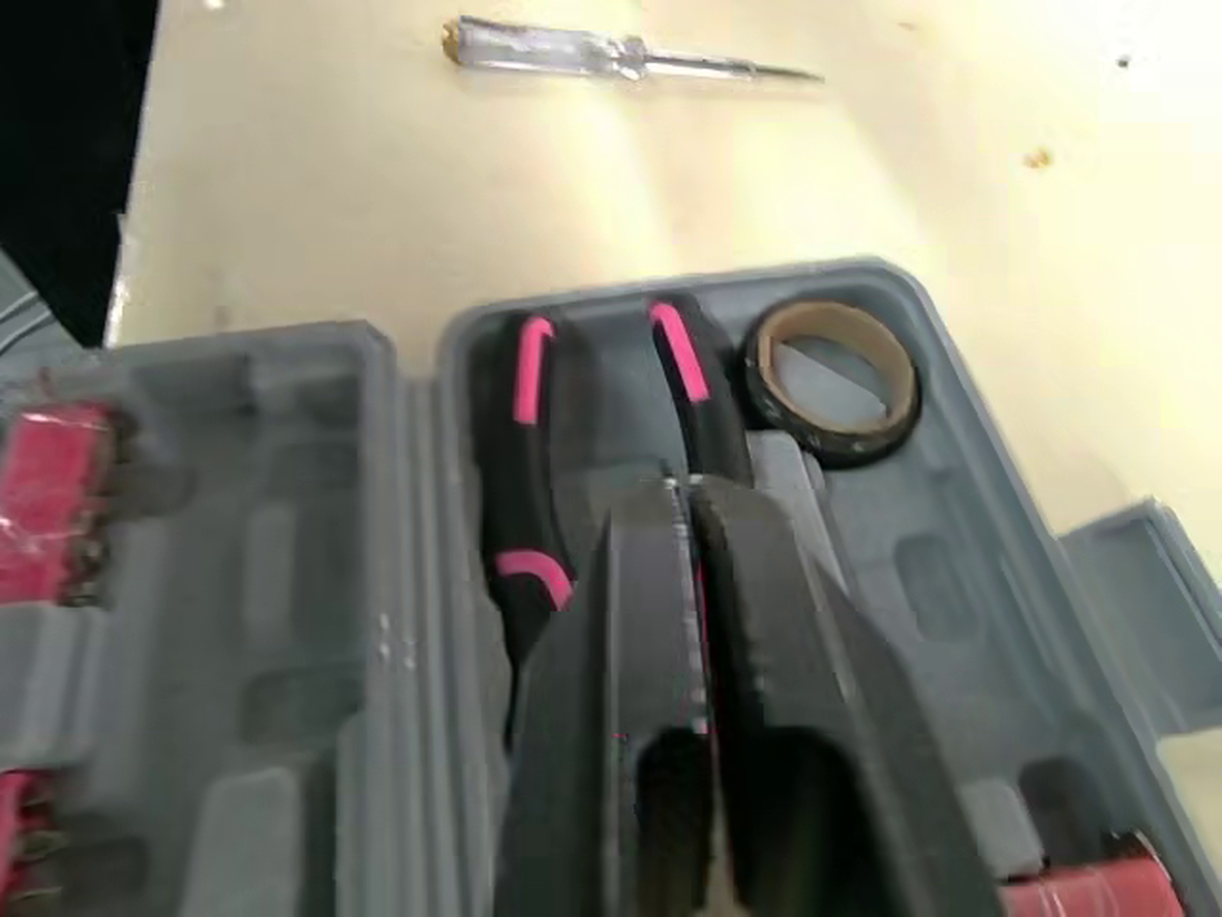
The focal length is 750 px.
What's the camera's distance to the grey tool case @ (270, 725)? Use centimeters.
About 13.3 centimeters
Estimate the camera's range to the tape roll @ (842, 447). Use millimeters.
About 160 millimeters
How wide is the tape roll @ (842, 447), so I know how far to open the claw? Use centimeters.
About 4.2 centimeters
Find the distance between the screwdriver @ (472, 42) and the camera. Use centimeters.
About 24.8 centimeters
